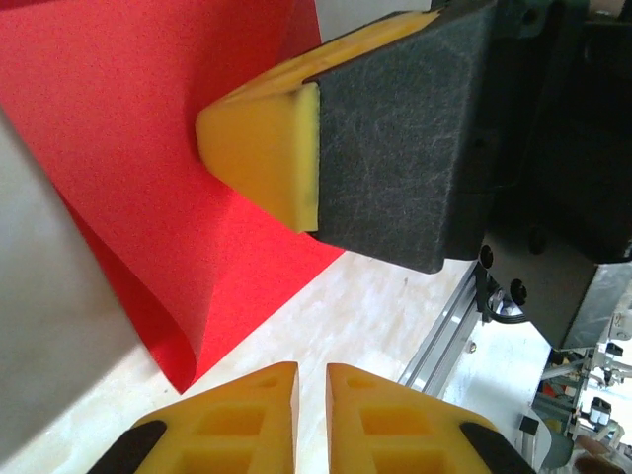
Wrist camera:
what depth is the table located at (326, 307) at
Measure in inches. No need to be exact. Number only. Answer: 7
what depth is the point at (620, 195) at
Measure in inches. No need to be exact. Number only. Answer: 3
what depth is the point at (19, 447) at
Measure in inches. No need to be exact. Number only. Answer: 3
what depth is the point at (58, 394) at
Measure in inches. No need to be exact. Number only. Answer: 4
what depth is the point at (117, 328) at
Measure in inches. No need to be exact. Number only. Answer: 4
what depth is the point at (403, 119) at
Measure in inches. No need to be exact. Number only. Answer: 3
